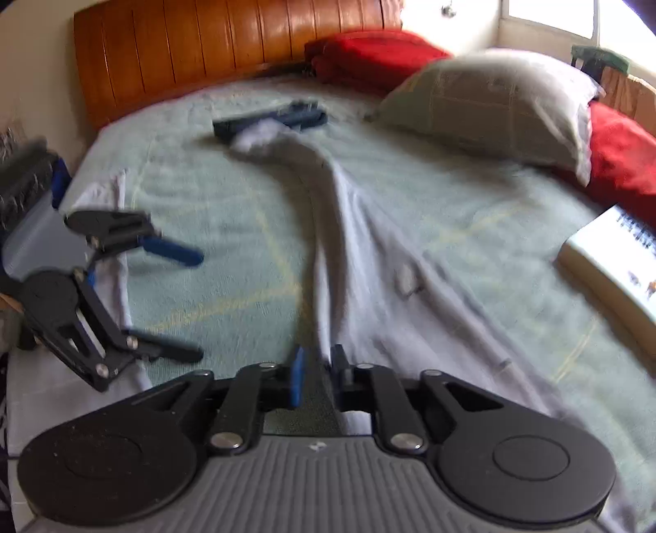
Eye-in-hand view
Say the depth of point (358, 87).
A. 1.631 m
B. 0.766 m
B
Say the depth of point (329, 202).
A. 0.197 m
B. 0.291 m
B
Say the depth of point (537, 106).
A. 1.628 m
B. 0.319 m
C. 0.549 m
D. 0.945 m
B
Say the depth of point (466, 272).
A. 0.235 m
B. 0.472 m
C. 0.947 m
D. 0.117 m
A
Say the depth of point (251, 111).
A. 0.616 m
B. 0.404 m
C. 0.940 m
A
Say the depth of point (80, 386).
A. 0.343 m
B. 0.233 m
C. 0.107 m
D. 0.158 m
D
